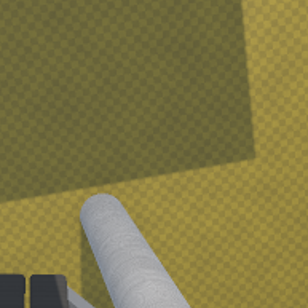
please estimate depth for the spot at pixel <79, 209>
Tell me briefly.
Estimated at 1.22 m.
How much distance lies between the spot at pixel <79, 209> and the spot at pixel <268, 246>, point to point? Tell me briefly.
The distance is about 0.41 m.
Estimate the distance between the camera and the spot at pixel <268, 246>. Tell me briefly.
1.33 m, roughly.
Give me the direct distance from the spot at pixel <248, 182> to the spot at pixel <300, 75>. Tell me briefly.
Roughly 0.23 m.
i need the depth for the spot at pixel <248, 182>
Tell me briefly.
About 1.29 m from the camera.
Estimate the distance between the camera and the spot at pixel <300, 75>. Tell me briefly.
Close to 1.27 m.
